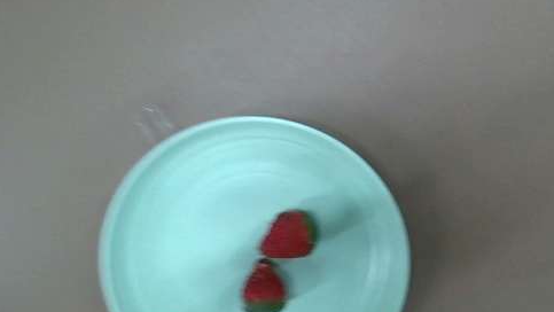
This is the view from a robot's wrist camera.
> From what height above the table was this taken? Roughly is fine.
0.30 metres
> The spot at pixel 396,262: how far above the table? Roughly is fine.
0.02 metres
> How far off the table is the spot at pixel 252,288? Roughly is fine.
0.03 metres
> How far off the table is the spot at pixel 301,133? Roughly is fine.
0.02 metres
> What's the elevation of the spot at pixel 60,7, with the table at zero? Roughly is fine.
0.00 metres
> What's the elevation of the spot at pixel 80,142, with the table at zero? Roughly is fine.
0.00 metres
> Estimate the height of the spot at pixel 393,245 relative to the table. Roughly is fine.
0.02 metres
